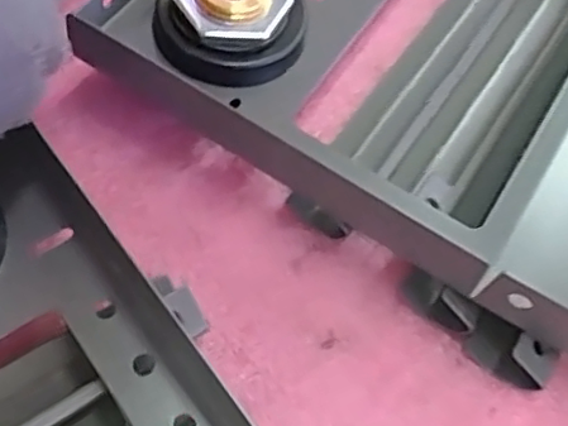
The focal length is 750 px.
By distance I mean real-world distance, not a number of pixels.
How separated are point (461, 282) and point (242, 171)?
0.058 m

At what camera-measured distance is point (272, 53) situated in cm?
18.2

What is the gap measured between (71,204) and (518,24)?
14.0 cm

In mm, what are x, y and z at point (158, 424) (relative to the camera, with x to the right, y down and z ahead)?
(-24, 39, 141)

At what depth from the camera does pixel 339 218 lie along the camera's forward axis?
0.554ft

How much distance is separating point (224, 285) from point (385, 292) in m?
0.037

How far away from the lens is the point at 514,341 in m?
0.166

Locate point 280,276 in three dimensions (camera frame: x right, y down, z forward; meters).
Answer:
(-0.002, 0.014, 0.176)

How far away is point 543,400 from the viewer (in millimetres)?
167

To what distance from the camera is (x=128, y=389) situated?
0.468 feet

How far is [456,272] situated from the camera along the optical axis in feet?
0.525

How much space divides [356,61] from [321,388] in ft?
0.302

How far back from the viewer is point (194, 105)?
168mm

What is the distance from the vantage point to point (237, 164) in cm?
18.7

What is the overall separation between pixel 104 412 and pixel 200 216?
2.06 inches

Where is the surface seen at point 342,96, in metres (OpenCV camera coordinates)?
(0.014, -0.031, 0.203)

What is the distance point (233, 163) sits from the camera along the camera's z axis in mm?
188

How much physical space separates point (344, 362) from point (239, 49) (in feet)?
0.251
